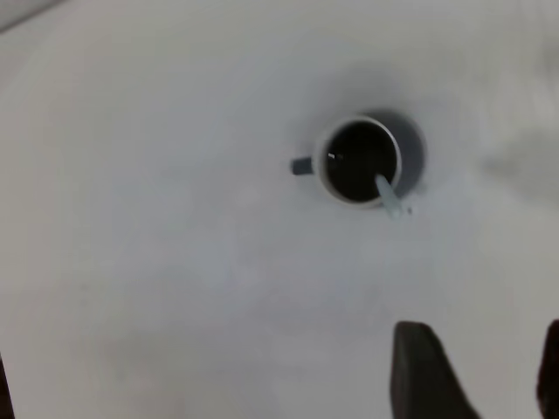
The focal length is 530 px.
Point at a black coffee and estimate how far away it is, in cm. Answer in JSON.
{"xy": [362, 152], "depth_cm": 50.8}
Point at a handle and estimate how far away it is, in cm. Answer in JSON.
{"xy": [301, 166], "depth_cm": 52.4}
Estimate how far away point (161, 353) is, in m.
0.700
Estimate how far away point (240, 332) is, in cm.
64.7
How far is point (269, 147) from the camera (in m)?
0.594
